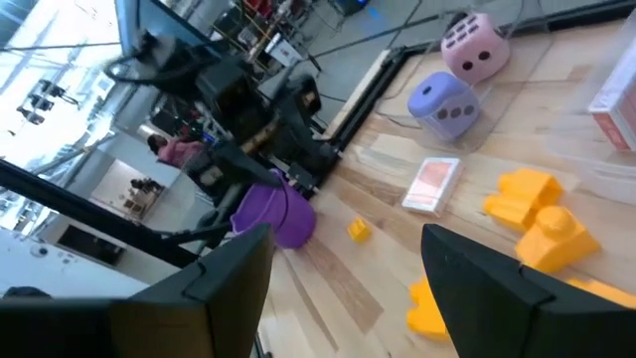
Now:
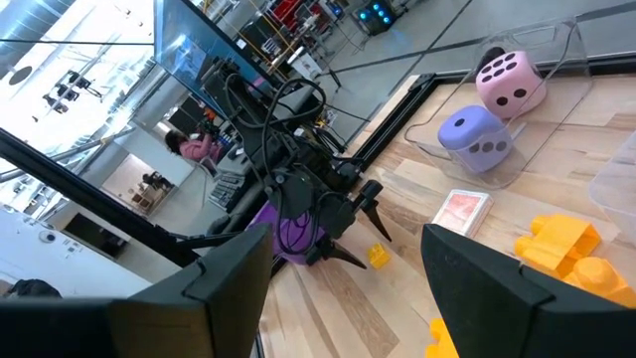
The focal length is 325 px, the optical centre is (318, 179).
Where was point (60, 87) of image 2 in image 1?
[33, 97]
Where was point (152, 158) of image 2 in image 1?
[139, 162]
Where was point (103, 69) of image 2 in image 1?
[77, 75]
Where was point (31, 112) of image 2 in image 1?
[7, 127]
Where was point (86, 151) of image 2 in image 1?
[70, 161]
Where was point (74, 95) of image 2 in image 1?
[48, 105]
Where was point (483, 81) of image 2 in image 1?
[448, 46]
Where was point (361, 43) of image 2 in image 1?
[337, 24]
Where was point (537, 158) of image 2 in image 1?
[503, 119]
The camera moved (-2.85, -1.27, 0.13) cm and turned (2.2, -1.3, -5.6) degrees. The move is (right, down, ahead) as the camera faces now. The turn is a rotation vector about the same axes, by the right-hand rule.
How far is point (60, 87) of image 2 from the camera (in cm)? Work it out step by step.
In image 1: (33, 97)
Lens distortion: small
Without the rotation = (33, 97) rotated by (-2.2, 1.3, 5.6) degrees = (57, 85)
Shift in x = 57 − 60 = -3 px, too small to triangulate
Depth ≈ 453.8 cm
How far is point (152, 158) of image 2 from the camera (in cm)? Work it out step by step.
In image 1: (139, 162)
Lens distortion: small
Without the rotation = (139, 162) rotated by (-2.2, 1.3, 5.6) degrees = (151, 158)
Shift in x = 151 − 152 = -1 px, too small to triangulate
Depth ≈ 523.9 cm
